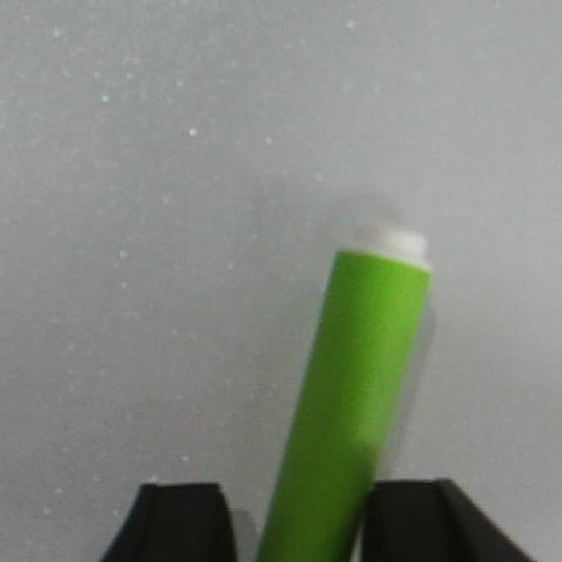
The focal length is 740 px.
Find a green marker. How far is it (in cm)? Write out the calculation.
Location: (378, 288)
Edge pixels: (282, 464), (369, 487)
Size in pixels = sqrt((369 - 282)**2 + (487 - 464)**2) = 90 px
Real size ~ 1.4 cm
Distance from the camera = focal length * real size / size in pixels = 740 * 1.4 / 90 = 11.5 cm
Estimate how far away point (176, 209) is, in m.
0.127
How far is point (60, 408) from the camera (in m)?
0.129
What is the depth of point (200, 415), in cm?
12.8
